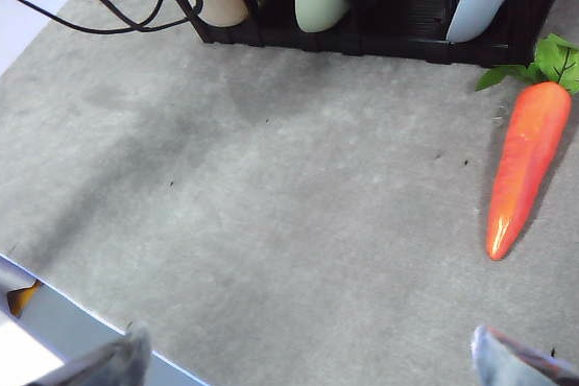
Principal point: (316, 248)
Input: vector from the fingertips to the carrot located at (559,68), camera axes (x forward, y left, z up), in cm?
Output: (23.2, -18.8, 16.6)
